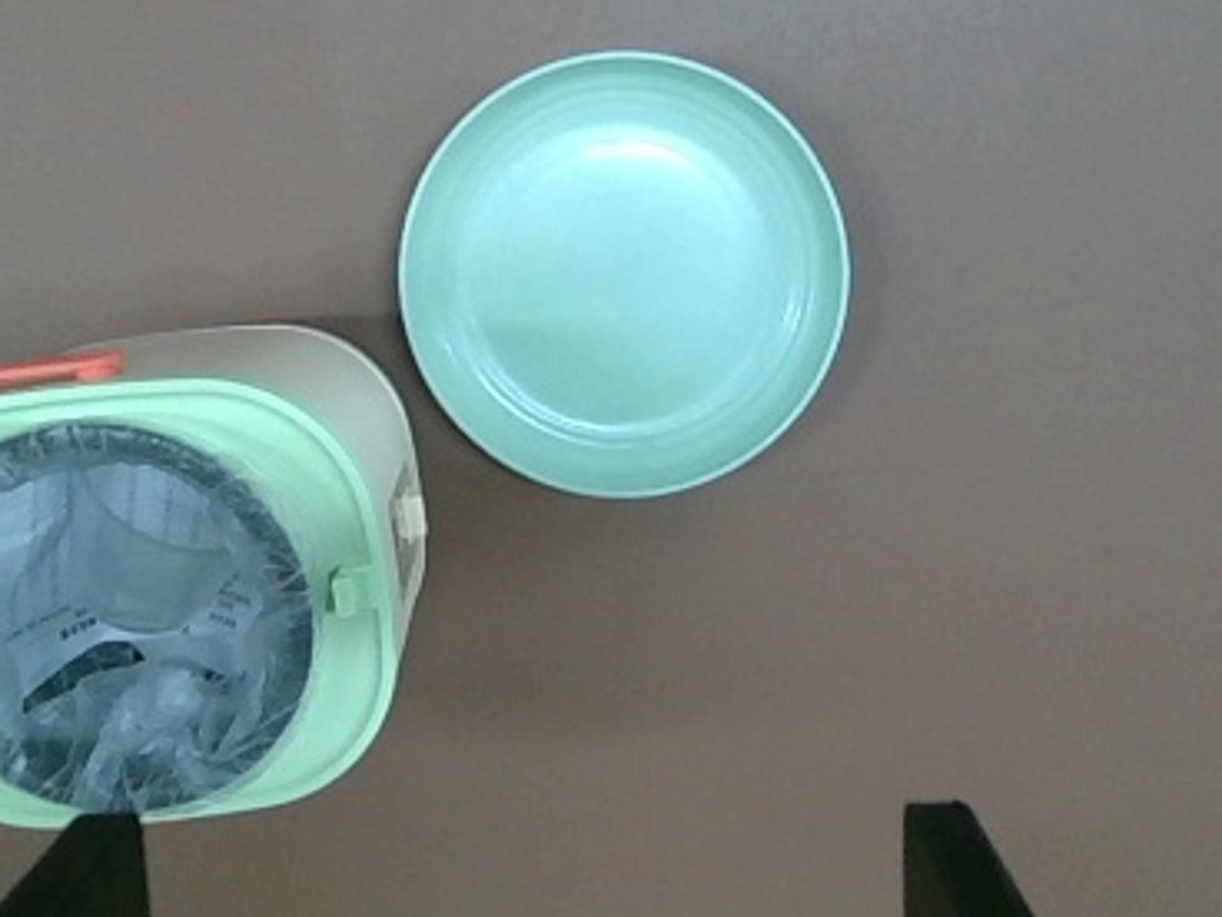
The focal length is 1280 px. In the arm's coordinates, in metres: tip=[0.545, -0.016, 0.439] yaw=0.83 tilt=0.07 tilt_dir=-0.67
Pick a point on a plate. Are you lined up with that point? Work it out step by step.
Plate: at (622, 260)
Where the gripper would land: (597, 276)
Offset right in the image: about 0.012 m
Offset up in the image: about 0.007 m
Image right, in the arm's axes = (cos(yaw), sin(yaw)) = (cos(0.83), sin(0.83)) = (0.675, 0.738)
Image up, in the arm's axes = (-sin(yaw), cos(yaw)) = (-0.738, 0.675)
Move = offset right * image right + offset up * image up = 0.012 * (0.675, 0.738) + 0.007 * (-0.738, 0.675) = (0.003, 0.014) m
Target = tip + move = (0.545, -0.016) + (0.003, 0.014) = (0.548, -0.002) m
Length of the move = sqrt(0.003^2 + 0.014^2) = 0.014 m
Lined up (within 0.02 m)? 0.014 < 0.02, so yes
